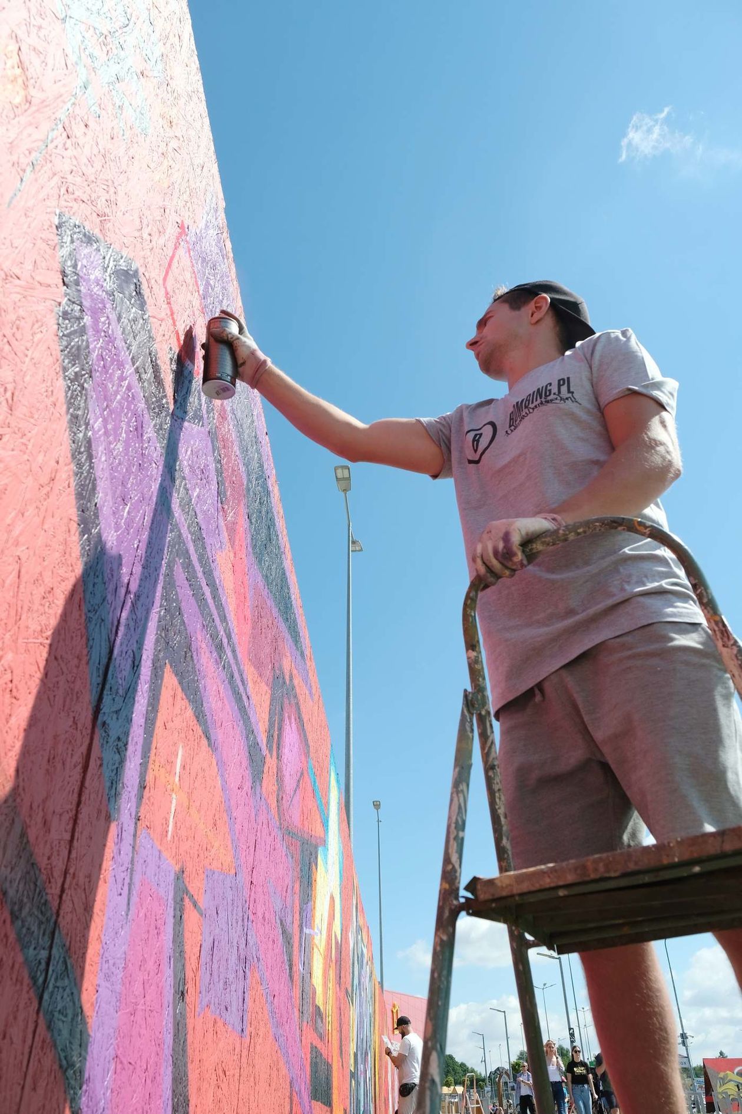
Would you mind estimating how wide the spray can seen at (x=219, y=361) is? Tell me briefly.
About 0.07 meters.
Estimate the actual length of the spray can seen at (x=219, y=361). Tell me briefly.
It's 0.18 meters long.
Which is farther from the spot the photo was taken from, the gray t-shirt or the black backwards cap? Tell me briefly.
My answer is the black backwards cap.
